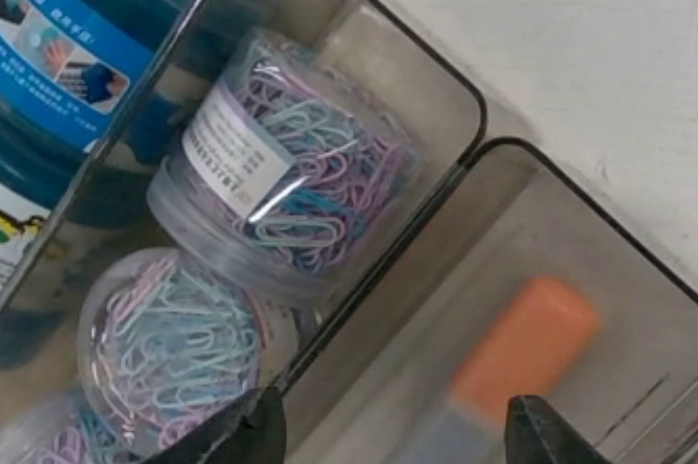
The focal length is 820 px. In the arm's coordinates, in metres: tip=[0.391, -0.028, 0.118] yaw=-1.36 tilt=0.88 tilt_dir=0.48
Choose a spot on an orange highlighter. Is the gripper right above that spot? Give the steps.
Orange highlighter: pixel (546, 327)
Where the gripper would land: (494, 367)
Error right in the picture ~ 0.014 m
Error up in the picture ~ 0.011 m
Picture right, in the arm's axes = (cos(yaw), sin(yaw)) = (cos(-1.36), sin(-1.36)) = (0.209, -0.978)
Picture up, in the arm's axes = (-sin(yaw), cos(yaw)) = (0.978, 0.209)
Move = error right * picture right + error up * picture up = 0.014 * (0.209, -0.978) + 0.011 * (0.978, 0.209) = (0.014, -0.011) m
New position = tip + move = (0.391, -0.028) + (0.014, -0.011) = (0.405, -0.039) m
Length of the move = sqrt(0.014**2 + (-0.011)**2) = 0.018 m
Lined up (within 0.02 m)? 0.018 < 0.02, so yes
